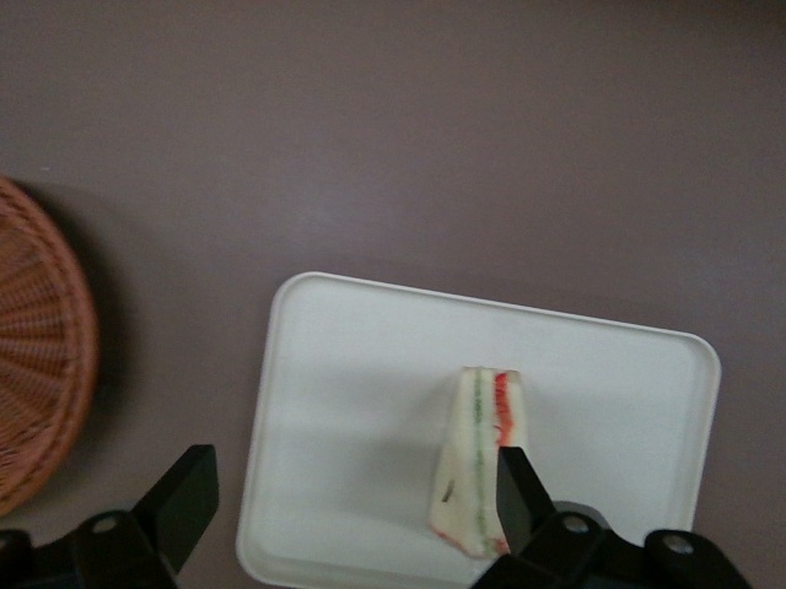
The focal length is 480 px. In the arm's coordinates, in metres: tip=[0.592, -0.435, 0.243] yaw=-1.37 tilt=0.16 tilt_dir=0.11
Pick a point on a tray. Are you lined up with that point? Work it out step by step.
Tray: pixel (364, 356)
Spot straight below the gripper: (376, 362)
Error right in the picture ≈ -0.010 m
Error up in the picture ≈ 0.005 m
Picture right, in the arm's axes = (cos(yaw), sin(yaw)) = (cos(-1.37), sin(-1.37)) = (0.199, -0.980)
Picture up, in the arm's axes = (-sin(yaw), cos(yaw)) = (0.980, 0.199)
Move = error right * picture right + error up * picture up = -0.010 * (0.199, -0.980) + 0.005 * (0.980, 0.199) = (0.003, 0.011) m
Target = tip + move = (0.592, -0.435) + (0.003, 0.011) = (0.595, -0.424) m
Distance to move = sqrt(0.003^2 + 0.011^2) = 0.011 m
Lined up (within 0.02 m)? 0.011 < 0.02, so yes
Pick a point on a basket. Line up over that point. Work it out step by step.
Basket: pixel (47, 313)
Spot straight below the gripper: (376, 362)
Error right in the picture ≈ -0.265 m
Error up in the picture ≈ 0.044 m
Picture right, in the arm's axes = (cos(yaw), sin(yaw)) = (cos(-1.37), sin(-1.37)) = (0.199, -0.980)
Picture up, in the arm's axes = (-sin(yaw), cos(yaw)) = (0.980, 0.199)
Move = error right * picture right + error up * picture up = -0.265 * (0.199, -0.980) + 0.044 * (0.980, 0.199) = (-0.010, 0.268) m
Target = tip + move = (0.592, -0.435) + (-0.010, 0.268) = (0.582, -0.167) m
Distance to move = sqrt((-0.010)^2 + 0.268^2) = 0.268 m
Already lined up (within 0.02 m)? 0.268 >= 0.02, so no
